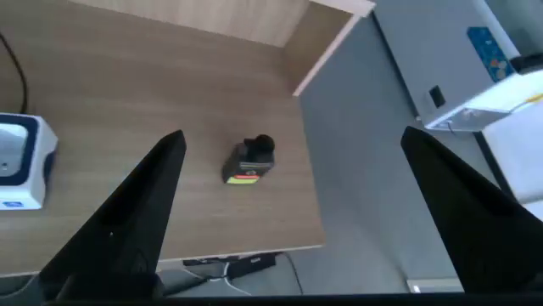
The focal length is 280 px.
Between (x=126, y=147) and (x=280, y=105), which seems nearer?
(x=126, y=147)

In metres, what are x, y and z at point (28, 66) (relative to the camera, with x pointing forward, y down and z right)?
(0.426, -0.130, -0.373)

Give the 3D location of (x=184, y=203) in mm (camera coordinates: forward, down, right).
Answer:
(443, 84, -136)

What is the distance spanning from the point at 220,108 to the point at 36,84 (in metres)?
0.286

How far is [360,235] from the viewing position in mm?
1463

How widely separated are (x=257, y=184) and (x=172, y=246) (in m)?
0.175

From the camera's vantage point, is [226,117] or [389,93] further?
[389,93]

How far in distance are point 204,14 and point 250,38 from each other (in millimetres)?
118

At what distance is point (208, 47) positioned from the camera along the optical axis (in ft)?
1.909

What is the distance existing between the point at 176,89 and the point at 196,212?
229mm

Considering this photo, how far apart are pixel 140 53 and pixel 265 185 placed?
337mm

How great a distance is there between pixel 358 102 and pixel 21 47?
5.667ft

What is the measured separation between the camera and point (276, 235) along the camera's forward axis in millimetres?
485

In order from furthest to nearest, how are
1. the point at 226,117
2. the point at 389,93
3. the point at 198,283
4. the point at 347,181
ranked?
the point at 389,93
the point at 347,181
the point at 198,283
the point at 226,117

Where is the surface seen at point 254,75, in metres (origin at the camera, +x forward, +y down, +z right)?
(0.605, -0.165, -0.033)

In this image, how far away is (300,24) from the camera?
60.7 centimetres

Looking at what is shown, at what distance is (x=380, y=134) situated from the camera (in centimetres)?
181.4

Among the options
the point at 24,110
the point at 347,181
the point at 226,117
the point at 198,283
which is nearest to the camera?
the point at 24,110

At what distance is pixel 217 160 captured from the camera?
0.494m

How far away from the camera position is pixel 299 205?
529 millimetres

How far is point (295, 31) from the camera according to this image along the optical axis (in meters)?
0.631

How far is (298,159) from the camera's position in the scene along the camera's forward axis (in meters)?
0.568

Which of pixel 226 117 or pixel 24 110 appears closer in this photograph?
pixel 24 110
